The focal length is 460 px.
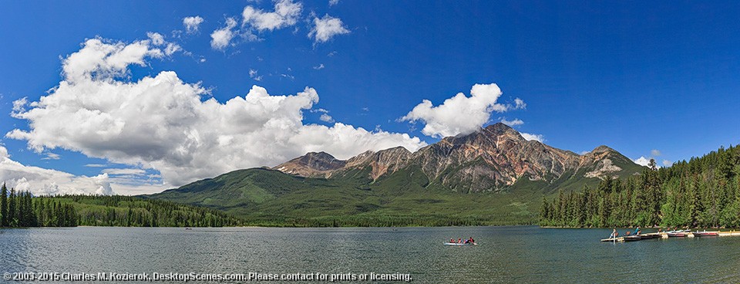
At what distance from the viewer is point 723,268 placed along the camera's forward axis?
67875 millimetres

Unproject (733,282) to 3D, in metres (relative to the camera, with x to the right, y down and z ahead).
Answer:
(43.79, 16.95, 55.75)

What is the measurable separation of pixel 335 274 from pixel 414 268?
1439cm

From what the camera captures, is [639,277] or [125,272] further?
[125,272]

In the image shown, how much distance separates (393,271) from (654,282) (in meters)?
36.7

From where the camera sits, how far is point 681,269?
226 feet

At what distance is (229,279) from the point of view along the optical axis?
2667 inches

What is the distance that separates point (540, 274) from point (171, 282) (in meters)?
53.7

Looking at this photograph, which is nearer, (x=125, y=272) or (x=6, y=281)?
(x=6, y=281)

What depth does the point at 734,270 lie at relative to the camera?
213 ft

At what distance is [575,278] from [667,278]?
38.1 feet

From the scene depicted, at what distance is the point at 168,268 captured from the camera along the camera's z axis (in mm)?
79438

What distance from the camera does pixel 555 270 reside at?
238 ft

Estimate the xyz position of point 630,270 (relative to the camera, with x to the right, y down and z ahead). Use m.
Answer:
(39.69, 19.52, 70.38)

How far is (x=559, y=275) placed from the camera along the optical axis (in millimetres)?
67438

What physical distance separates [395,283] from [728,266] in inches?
1981

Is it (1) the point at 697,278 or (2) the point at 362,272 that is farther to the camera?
(2) the point at 362,272

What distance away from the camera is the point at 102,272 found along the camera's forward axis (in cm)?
7388

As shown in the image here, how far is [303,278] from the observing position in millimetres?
69875

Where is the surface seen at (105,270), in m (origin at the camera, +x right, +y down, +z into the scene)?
(-43.40, 21.10, 76.06)

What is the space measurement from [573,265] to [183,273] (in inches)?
2505
